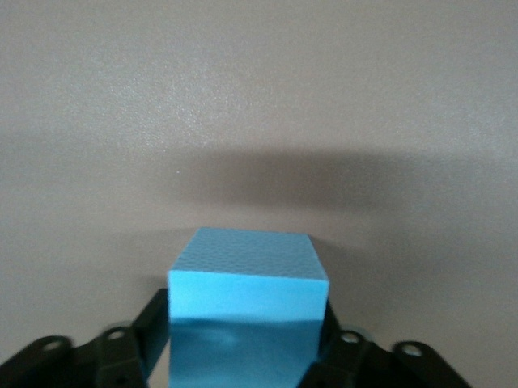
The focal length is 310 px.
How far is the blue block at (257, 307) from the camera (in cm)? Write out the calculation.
True size ≈ 5.8 cm
Edge pixels: (169, 307), (324, 307)
Size in pixels = 324 - 169 = 155 px
Depth = focal length × true size / size in pixels = 310 × 5.8 / 155 = 11.6 cm
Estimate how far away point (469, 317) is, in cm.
17.6
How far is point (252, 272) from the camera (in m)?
0.116
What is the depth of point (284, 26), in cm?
15.4
